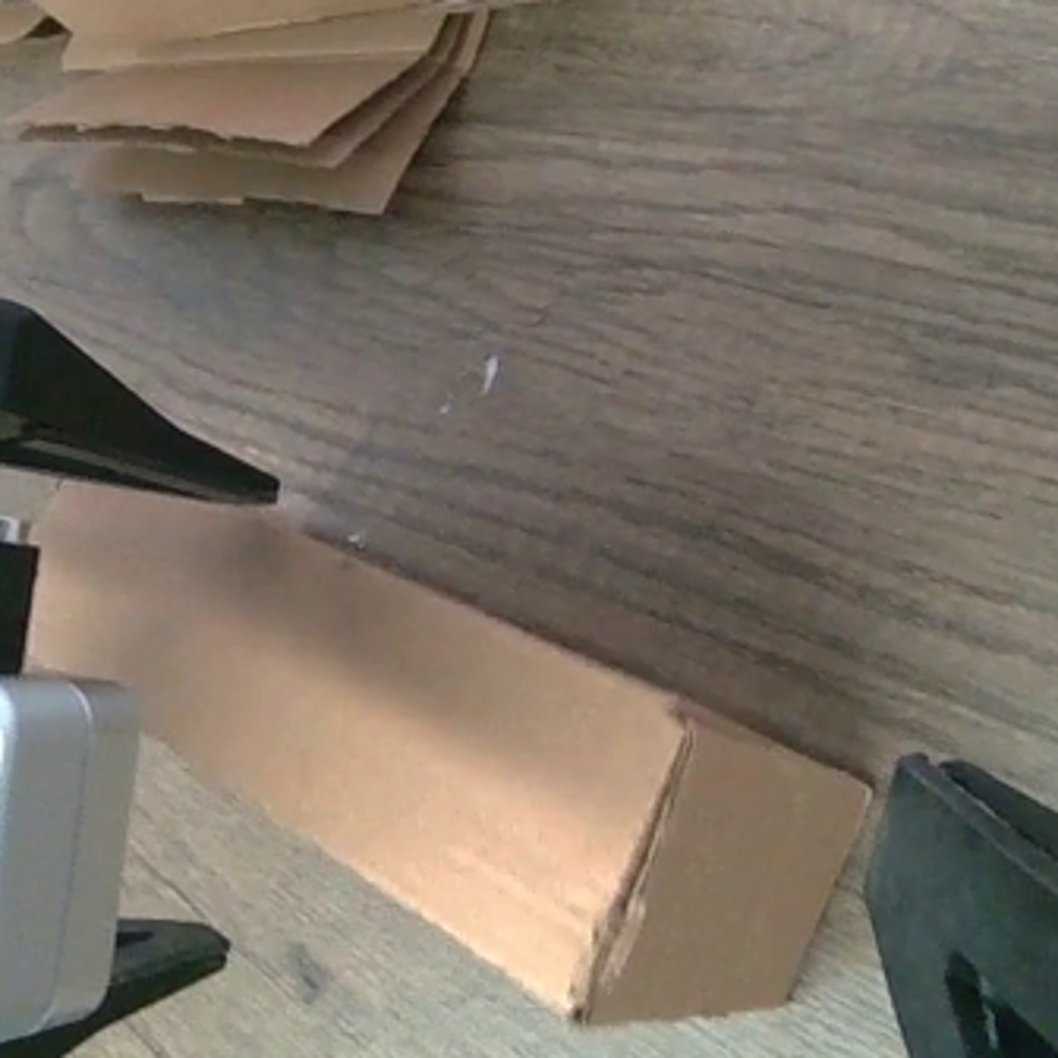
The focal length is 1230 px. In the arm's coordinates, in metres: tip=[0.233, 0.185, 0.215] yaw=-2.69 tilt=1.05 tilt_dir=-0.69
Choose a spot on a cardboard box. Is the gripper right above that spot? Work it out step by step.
Cardboard box: at (634, 854)
Where the gripper would land: (976, 942)
Offset right in the picture ≈ -0.029 m
Offset up in the picture ≈ 0.009 m
Picture right, in the arm's axes = (cos(yaw), sin(yaw)) = (cos(-2.69), sin(-2.69)) = (-0.900, -0.436)
Picture up, in the arm's axes = (-sin(yaw), cos(yaw)) = (0.436, -0.900)
Move = offset right * picture right + offset up * picture up = -0.029 * (-0.900, -0.436) + 0.009 * (0.436, -0.900) = (0.030, 0.005) m
New position = tip + move = (0.233, 0.185) + (0.030, 0.005) = (0.263, 0.190) m
Length of the move = sqrt(0.030^2 + 0.005^2) = 0.030 m
Lined up (within 0.02 m)? 0.030 >= 0.02, so no
